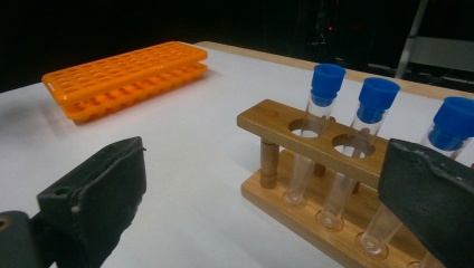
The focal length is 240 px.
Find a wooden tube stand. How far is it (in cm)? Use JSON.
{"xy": [271, 118], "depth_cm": 16.5}
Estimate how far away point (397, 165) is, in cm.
7.8
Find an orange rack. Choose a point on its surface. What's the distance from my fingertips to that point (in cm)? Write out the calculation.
Where the fingertips would meet: pixel (255, 148), depth ~ 11.2 cm
Orange rack: pixel (96, 87), depth ~ 33.2 cm
Ahead = object depth - fingertip depth = 33.2 - 11.2 = 22.0 cm
Right of the fingertips ~ -20.1 cm
Down from the fingertips ~ -7.0 cm
Distance = sqrt(ahead**2 + right**2 + down**2) = sqrt(22.0**2 + (-20.1)**2 + (-7.0)**2) = 30.6 cm
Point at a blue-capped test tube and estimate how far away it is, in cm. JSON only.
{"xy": [328, 75], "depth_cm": 12.3}
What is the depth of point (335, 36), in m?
1.962
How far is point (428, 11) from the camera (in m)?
1.318
